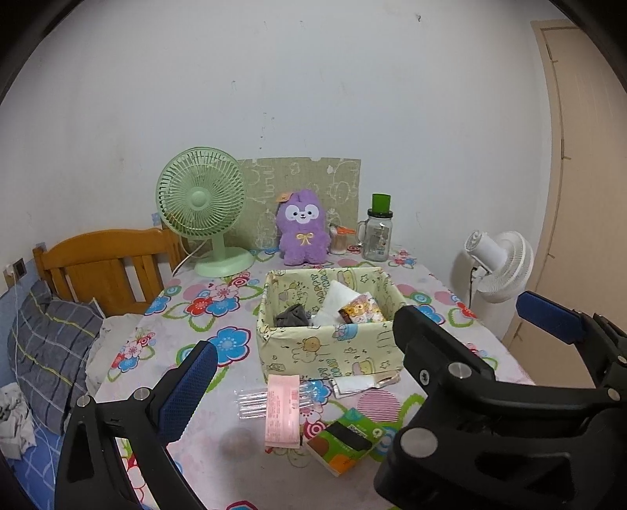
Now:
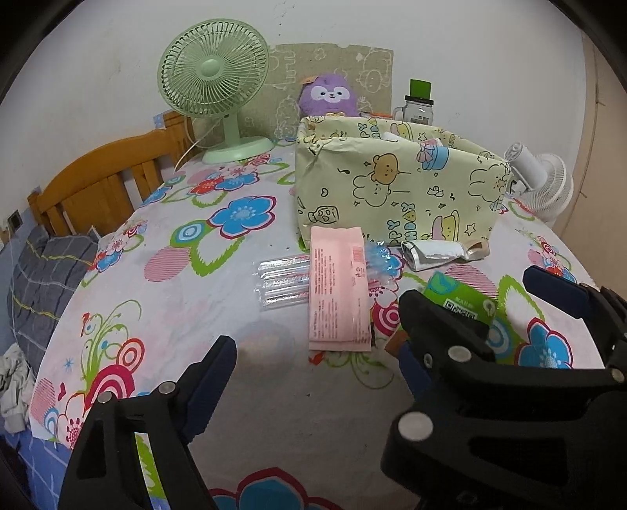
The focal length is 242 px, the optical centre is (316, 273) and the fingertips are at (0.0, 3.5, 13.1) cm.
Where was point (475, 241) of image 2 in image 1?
[387, 375]
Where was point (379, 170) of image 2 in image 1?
[307, 345]
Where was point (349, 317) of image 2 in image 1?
[287, 430]
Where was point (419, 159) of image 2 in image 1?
[334, 336]
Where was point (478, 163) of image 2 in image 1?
[383, 328]
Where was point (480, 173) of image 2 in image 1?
[386, 333]
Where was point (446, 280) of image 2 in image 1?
[354, 412]
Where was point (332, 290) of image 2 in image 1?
[277, 415]
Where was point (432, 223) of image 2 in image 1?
[352, 366]
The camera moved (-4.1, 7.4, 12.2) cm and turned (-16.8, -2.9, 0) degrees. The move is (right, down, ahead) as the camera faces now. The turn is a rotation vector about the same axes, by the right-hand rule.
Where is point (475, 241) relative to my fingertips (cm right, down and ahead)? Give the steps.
Match in image 1: (387, 375)
Lens distortion: too large to triangulate
Depth: about 18.2 cm
Right of the camera: about 14.4 cm
Down from the camera: about -2.9 cm
From the fingertips = (right, down, depth) - fingertips = (14.4, -2.9, 18.2) - (0.0, 3.5, 13.1) = (14.4, -6.4, 5.1) cm
Is that point where the fingertips would close? no
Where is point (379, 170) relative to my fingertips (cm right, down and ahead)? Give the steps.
Match in image 1: (307, 345)
Lens distortion: too large to triangulate
Depth: about 15.7 cm
Right of the camera: about 4.5 cm
Down from the camera: about -7.3 cm
From the fingertips = (right, down, depth) - fingertips = (4.5, -7.3, 15.7) - (0.0, 3.5, 13.1) = (4.5, -10.8, 2.6) cm
Is that point where the fingertips would close? no
